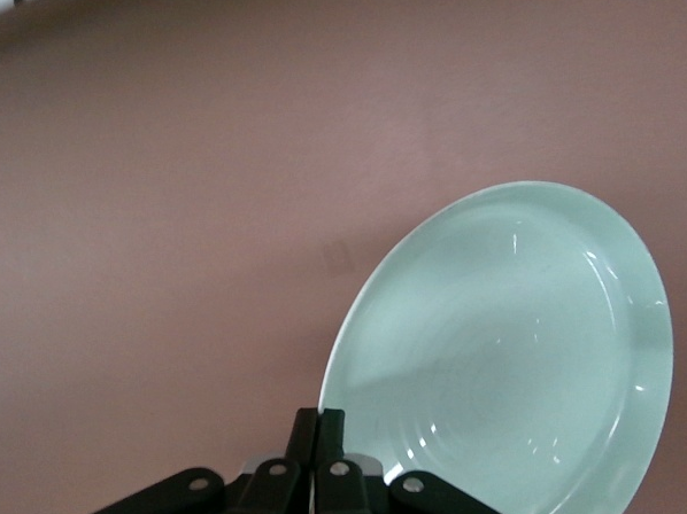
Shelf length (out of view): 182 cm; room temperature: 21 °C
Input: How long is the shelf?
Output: 182 cm
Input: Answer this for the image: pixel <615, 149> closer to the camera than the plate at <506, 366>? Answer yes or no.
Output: No
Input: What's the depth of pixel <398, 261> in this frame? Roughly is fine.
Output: 0.16 meters
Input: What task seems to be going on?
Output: Gripping or holding a plate.
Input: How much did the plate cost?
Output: The photo can't tell us what the plate cost.
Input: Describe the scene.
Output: A black gripper with visible screws reaches up from the bottom edge, its jaws at the rim of a shiny pale green plate. The plate is tilted and partly cut off at the bottom of the photo. Behind it is a plain pinkish-brown surface.
